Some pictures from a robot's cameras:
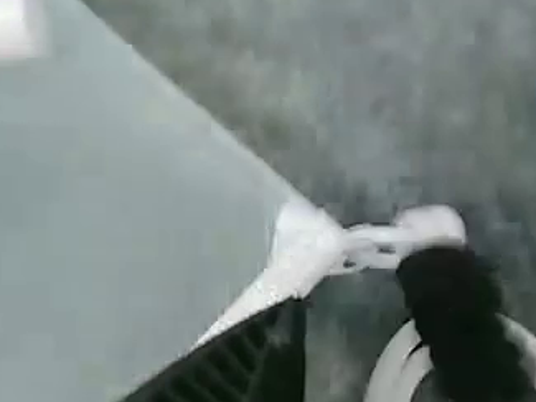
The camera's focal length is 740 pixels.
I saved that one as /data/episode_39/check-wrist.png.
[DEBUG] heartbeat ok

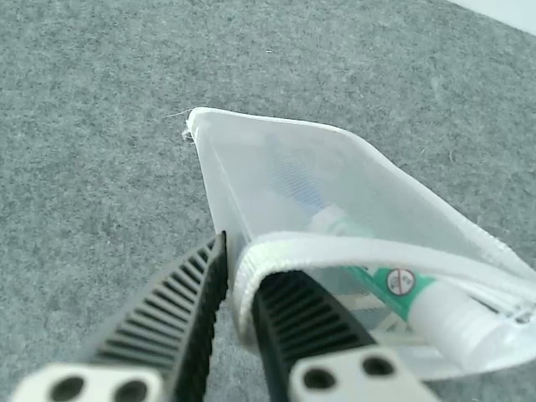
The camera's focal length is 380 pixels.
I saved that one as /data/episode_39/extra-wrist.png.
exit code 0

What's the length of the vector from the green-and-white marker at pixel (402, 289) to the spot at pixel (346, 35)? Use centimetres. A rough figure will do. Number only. 36
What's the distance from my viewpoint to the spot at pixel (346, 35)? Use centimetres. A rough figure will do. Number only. 42
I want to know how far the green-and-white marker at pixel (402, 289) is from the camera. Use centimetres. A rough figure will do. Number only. 13
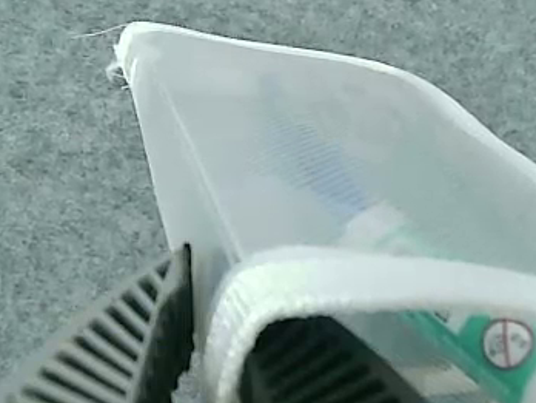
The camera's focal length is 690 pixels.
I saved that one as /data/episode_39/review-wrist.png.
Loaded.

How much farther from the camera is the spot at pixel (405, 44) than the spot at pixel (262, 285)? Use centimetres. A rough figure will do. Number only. 26
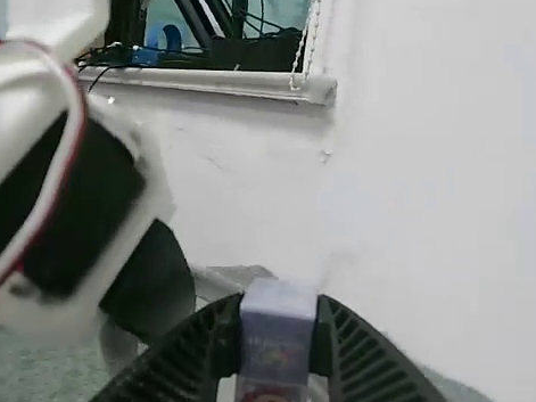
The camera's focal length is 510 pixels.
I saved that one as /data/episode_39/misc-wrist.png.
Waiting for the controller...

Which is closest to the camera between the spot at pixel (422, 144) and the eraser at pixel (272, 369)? eraser at pixel (272, 369)
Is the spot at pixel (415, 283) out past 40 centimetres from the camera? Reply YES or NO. YES
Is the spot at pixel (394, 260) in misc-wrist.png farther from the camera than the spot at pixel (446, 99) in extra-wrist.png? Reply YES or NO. YES
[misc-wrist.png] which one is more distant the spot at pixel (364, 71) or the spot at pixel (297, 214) spot at pixel (297, 214)
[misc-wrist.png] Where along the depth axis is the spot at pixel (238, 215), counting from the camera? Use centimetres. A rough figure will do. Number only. 76
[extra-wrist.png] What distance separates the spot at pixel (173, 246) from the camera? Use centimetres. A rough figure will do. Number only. 29
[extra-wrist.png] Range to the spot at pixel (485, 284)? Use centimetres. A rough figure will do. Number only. 12
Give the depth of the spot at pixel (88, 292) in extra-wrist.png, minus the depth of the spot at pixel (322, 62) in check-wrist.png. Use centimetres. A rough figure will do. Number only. 8
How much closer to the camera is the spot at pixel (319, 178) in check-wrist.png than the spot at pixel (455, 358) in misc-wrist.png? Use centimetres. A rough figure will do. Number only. 29
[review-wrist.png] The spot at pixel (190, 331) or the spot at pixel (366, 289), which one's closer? spot at pixel (366, 289)
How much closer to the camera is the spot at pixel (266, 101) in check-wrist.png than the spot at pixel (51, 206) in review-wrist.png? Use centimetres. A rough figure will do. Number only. 12
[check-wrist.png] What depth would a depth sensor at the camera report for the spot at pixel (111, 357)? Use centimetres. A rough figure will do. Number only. 18
